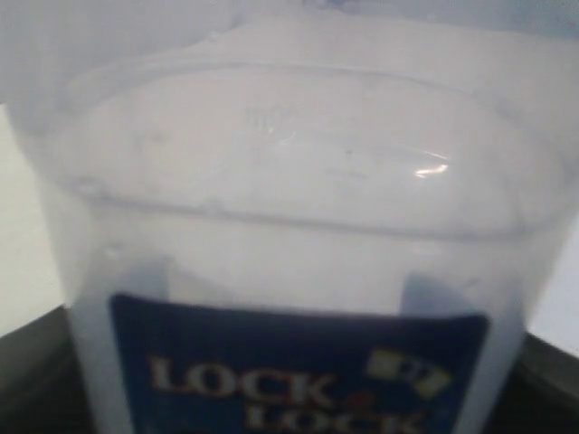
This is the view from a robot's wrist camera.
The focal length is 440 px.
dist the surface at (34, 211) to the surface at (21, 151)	3 inches
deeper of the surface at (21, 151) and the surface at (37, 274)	the surface at (21, 151)
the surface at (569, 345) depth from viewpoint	8 inches
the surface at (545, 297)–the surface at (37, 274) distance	10 inches
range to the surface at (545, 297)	8 inches
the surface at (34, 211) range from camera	10 inches
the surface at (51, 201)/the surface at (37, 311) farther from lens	the surface at (51, 201)
